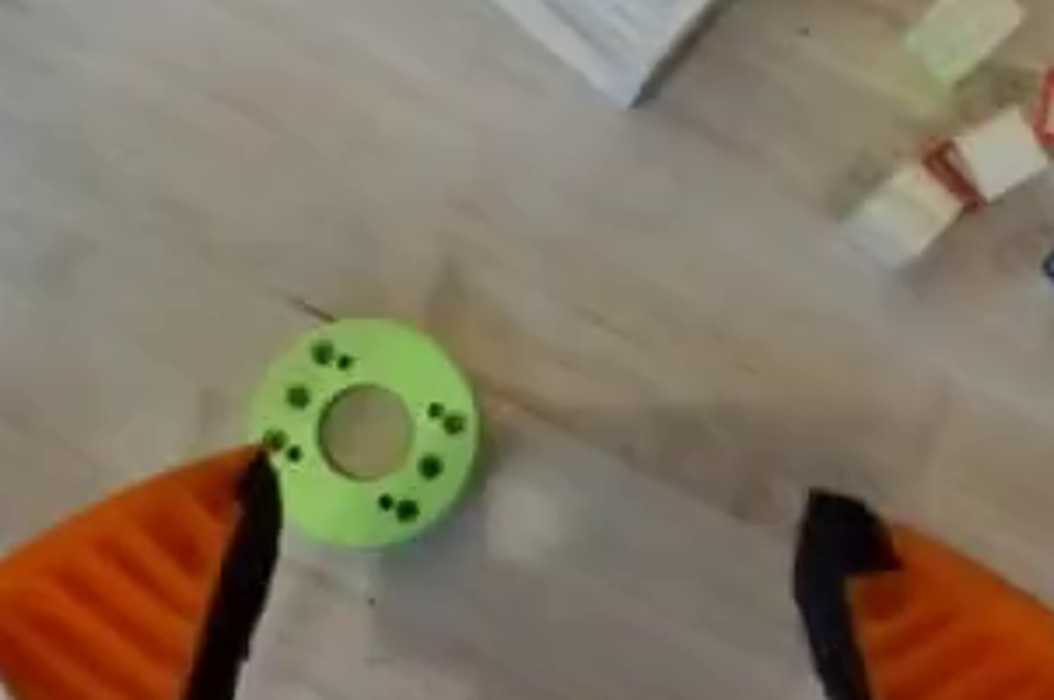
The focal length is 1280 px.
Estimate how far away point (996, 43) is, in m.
0.507
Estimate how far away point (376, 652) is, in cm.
51.1
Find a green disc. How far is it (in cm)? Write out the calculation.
Position in the image: (365, 358)
Opposite edges: (324, 326), (412, 532)
Apparent size = √((412 - 324)² + (532 - 326)²) = 224 px
Actual size ≈ 8.7 cm
Depth = focal length × actual size / apparent size = 1280 × 8.7 / 224 = 49.7 cm
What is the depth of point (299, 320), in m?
0.513
